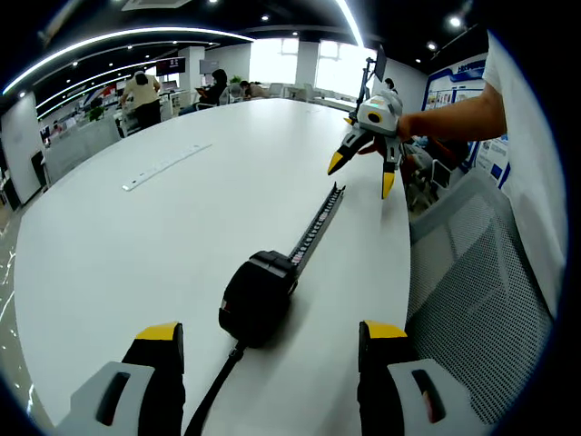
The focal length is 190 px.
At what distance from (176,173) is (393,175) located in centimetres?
46.4

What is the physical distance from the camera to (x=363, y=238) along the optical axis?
29.6 cm

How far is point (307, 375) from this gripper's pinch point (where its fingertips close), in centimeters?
9.8

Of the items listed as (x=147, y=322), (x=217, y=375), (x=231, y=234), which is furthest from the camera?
(x=231, y=234)

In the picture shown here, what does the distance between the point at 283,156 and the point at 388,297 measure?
1.368ft

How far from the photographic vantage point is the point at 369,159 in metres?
0.57

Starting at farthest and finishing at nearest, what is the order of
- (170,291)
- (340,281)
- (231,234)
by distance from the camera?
(231,234)
(340,281)
(170,291)

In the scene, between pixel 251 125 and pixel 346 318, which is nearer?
pixel 346 318

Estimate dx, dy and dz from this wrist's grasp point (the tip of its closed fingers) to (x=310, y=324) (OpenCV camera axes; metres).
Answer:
(0.029, 0.046, 0.078)

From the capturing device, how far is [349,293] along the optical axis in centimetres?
22.5

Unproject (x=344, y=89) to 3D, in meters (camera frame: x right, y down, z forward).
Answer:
(1.723, -3.832, 3.973)

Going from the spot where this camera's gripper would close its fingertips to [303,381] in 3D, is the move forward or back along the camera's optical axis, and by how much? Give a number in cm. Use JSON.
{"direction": "forward", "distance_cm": 3.2}

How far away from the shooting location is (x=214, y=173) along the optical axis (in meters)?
0.40

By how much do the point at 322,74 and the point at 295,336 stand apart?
595.0 centimetres

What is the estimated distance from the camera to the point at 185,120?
2.602 ft

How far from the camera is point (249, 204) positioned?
1.082 ft

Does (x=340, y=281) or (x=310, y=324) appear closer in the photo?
(x=310, y=324)

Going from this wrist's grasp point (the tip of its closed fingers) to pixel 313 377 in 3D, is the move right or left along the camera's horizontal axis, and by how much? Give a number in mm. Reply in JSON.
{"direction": "right", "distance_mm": 29}

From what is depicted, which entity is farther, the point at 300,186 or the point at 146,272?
the point at 300,186

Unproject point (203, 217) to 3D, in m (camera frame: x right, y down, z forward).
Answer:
(-0.127, -0.022, 0.298)

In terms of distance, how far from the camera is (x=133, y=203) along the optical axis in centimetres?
30.7

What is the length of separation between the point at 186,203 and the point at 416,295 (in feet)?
1.39

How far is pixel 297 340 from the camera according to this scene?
0.18 m

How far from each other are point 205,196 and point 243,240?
133 millimetres

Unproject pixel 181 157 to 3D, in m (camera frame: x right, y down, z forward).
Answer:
(-0.277, -0.203, 0.455)

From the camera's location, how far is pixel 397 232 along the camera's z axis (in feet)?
1.03

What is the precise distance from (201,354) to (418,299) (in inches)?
12.07
